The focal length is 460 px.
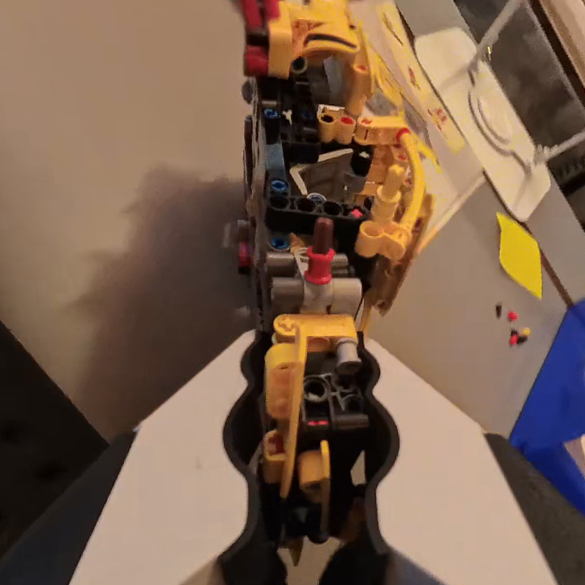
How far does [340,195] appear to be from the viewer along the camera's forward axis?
0.21 m

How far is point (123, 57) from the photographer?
11.99 inches

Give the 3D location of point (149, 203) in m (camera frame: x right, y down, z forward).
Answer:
(-0.077, -0.045, 0.271)

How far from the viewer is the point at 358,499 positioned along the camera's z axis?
106 mm

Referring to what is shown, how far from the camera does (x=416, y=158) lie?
183 mm

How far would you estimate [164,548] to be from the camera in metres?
0.07

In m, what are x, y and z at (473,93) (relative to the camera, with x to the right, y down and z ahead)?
(0.208, -0.219, 0.571)

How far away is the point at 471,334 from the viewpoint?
0.40 m

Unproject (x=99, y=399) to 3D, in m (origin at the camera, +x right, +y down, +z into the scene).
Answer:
(-0.087, 0.050, 0.208)

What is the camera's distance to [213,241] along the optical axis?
28.3 centimetres

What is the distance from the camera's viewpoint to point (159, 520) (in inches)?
2.77

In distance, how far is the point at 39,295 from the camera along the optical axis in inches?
8.48
